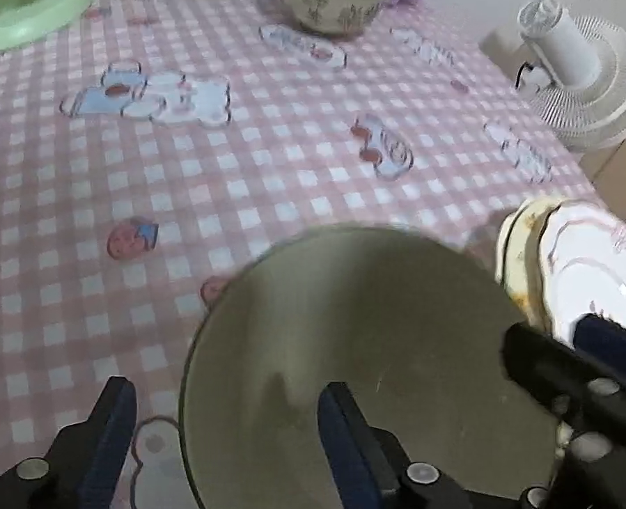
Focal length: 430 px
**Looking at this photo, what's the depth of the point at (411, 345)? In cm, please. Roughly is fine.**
approximately 16 centimeters

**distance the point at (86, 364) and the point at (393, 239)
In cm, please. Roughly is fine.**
approximately 15 centimeters

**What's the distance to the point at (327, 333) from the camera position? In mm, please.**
approximately 154 millimeters

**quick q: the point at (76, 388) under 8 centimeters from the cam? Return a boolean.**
false

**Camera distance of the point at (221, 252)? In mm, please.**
approximately 236 millimeters

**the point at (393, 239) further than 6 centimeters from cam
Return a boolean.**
true

